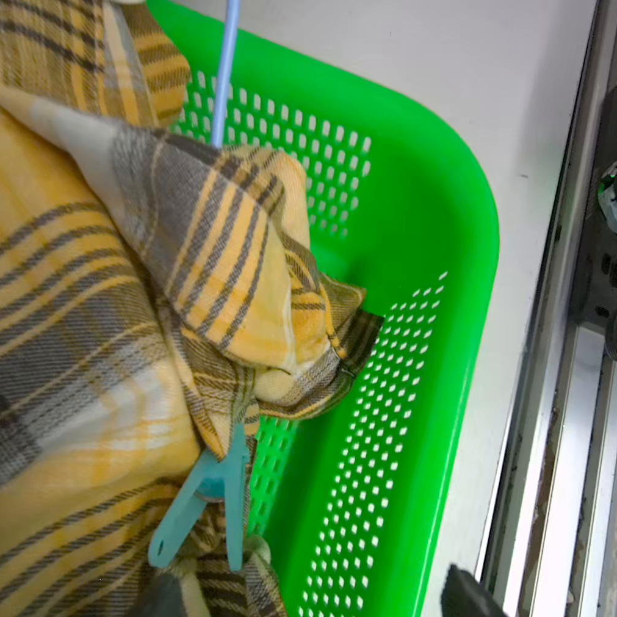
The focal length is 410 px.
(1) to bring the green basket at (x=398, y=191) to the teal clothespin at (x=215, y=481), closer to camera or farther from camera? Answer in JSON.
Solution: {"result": "closer"}
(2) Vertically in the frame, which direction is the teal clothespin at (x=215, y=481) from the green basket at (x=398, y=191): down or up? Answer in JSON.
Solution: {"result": "down"}
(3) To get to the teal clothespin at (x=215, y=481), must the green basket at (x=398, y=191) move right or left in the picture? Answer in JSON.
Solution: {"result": "left"}
